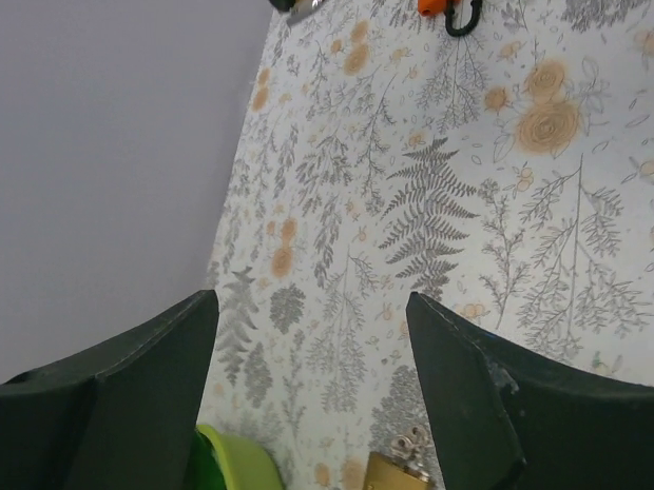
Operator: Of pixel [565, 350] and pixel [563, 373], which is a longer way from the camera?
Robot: pixel [565, 350]
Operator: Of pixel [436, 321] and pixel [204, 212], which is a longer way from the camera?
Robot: pixel [204, 212]
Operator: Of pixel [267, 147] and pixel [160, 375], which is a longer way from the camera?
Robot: pixel [267, 147]
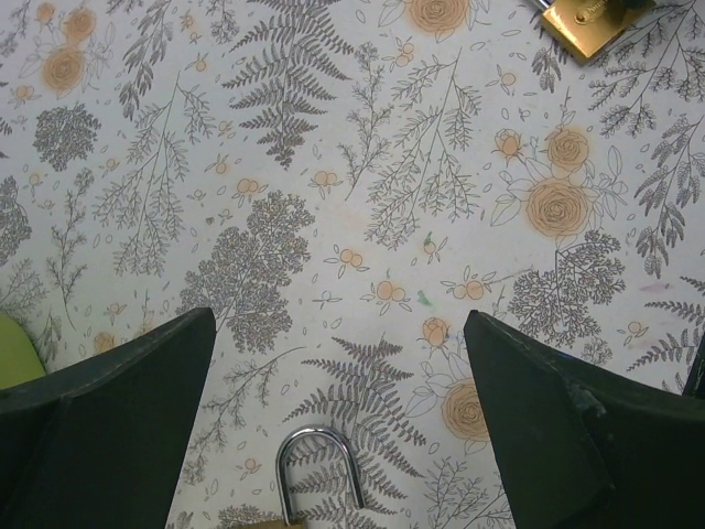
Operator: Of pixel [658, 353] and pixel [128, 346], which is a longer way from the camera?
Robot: pixel [658, 353]
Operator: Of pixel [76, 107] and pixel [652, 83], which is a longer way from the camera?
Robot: pixel [76, 107]
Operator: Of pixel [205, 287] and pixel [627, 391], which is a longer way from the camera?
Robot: pixel [205, 287]
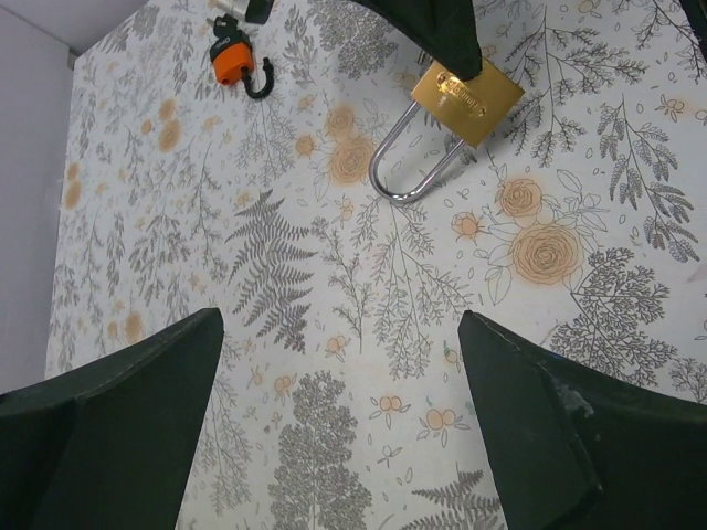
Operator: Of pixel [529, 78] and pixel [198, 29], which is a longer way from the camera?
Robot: pixel [198, 29]
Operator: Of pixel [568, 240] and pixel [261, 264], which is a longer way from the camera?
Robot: pixel [261, 264]
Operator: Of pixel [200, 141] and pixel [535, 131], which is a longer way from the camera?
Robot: pixel [200, 141]
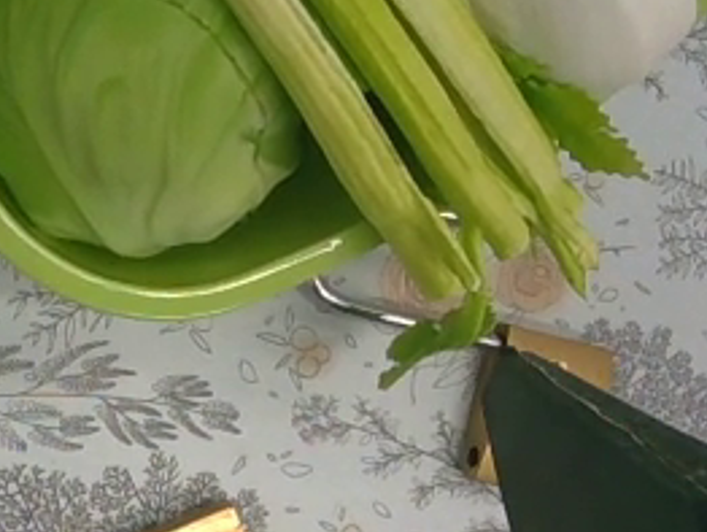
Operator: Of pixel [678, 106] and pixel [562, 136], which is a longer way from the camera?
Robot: pixel [678, 106]
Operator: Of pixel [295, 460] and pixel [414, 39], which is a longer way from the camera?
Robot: pixel [295, 460]
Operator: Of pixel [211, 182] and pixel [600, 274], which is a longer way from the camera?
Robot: pixel [600, 274]
